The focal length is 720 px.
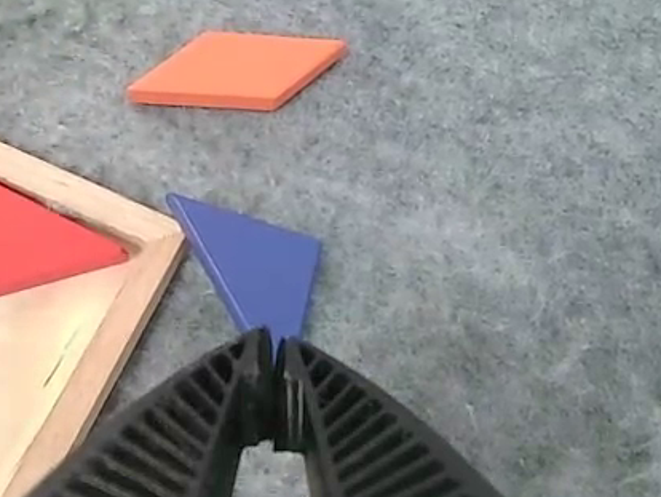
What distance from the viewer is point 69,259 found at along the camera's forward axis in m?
0.208

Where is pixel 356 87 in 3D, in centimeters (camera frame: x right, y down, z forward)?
(0.9, -5.7, 25.3)

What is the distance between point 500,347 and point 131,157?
5.17 inches

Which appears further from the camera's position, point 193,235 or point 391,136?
point 391,136

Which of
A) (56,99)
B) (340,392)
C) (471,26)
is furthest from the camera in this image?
(471,26)

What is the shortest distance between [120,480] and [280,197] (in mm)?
150

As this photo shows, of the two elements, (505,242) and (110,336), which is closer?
(110,336)

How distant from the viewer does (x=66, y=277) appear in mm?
211

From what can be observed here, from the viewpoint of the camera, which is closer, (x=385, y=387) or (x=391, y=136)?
(x=385, y=387)

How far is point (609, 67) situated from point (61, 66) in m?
0.195

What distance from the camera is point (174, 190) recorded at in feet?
0.758

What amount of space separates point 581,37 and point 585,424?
0.142 metres

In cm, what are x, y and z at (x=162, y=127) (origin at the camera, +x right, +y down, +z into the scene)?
(-5.6, -4.0, 23.8)

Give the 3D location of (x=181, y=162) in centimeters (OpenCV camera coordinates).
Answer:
(-4.9, -2.8, 23.5)

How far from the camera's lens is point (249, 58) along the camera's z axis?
24.5 cm

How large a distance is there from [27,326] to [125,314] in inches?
1.10

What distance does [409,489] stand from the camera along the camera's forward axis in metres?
0.092

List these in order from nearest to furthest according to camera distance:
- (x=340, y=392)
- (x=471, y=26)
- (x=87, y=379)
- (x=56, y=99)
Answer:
1. (x=340, y=392)
2. (x=87, y=379)
3. (x=56, y=99)
4. (x=471, y=26)

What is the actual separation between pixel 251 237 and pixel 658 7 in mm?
186

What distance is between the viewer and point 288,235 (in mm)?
219

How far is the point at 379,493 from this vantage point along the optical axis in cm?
9.3

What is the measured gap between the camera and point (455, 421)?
0.216 metres

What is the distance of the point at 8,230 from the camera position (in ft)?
0.686
